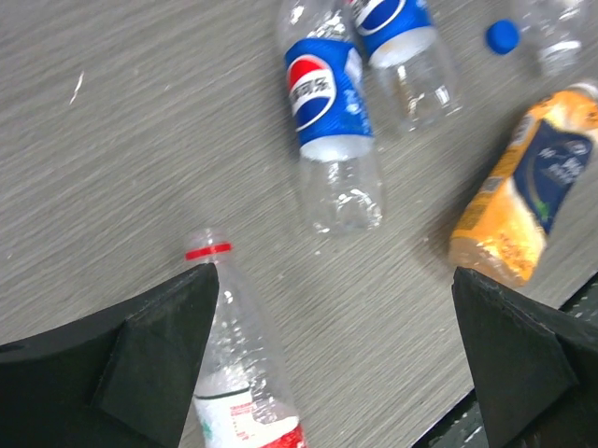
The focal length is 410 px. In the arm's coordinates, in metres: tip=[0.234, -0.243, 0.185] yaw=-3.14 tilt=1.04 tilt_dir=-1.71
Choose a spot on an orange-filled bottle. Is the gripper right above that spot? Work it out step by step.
Orange-filled bottle: pixel (499, 237)
Spot straight below the gripper: (282, 281)
Gap right in the image ≈ 0.151 m
Gap up in the image ≈ 0.032 m
Image right, in the arm's axes = (cos(yaw), sin(yaw)) = (cos(-3.14), sin(-3.14)) = (-1.000, -0.002)
Image up, in the arm's axes = (-sin(yaw), cos(yaw)) = (0.002, -1.000)
Move = gap right · image right + gap up · image up = 0.151 · (-1.000, -0.002) + 0.032 · (0.002, -1.000) = (-0.151, -0.032) m
Goal = tip + move = (0.234, -0.243) + (-0.151, -0.032) = (0.083, -0.275) m
Distance to move = √((-0.151)² + (-0.032)²) = 0.154 m
Lined up (within 0.02 m)? 0.154 ≥ 0.02, so no
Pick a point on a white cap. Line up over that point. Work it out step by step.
White cap: pixel (587, 84)
Spot straight below the gripper: (282, 281)
Gap right in the image ≈ 0.265 m
Gap up in the image ≈ 0.179 m
Image right, in the arm's axes = (cos(yaw), sin(yaw)) = (cos(-3.14), sin(-3.14)) = (-1.000, -0.002)
Image up, in the arm's axes = (-sin(yaw), cos(yaw)) = (0.002, -1.000)
Move = gap right · image right + gap up · image up = 0.265 · (-1.000, -0.002) + 0.179 · (0.002, -1.000) = (-0.265, -0.180) m
Goal = tip + move = (0.234, -0.243) + (-0.265, -0.180) = (-0.031, -0.423) m
Distance to move = √((-0.265)² + (-0.180)²) = 0.320 m
Lined up before the move (within 0.02 m)? 0.320 ≥ 0.02, so no
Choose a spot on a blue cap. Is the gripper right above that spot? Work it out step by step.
Blue cap: pixel (502, 33)
Spot straight below the gripper: (282, 281)
Gap right in the image ≈ 0.197 m
Gap up in the image ≈ 0.233 m
Image right, in the arm's axes = (cos(yaw), sin(yaw)) = (cos(-3.14), sin(-3.14)) = (-1.000, -0.002)
Image up, in the arm's axes = (-sin(yaw), cos(yaw)) = (0.002, -1.000)
Move = gap right · image right + gap up · image up = 0.197 · (-1.000, -0.002) + 0.233 · (0.002, -1.000) = (-0.197, -0.233) m
Goal = tip + move = (0.234, -0.243) + (-0.197, -0.233) = (0.037, -0.476) m
Distance to move = √((-0.197)² + (-0.233)²) = 0.305 m
Lined up (within 0.02 m)? 0.305 ≥ 0.02, so no
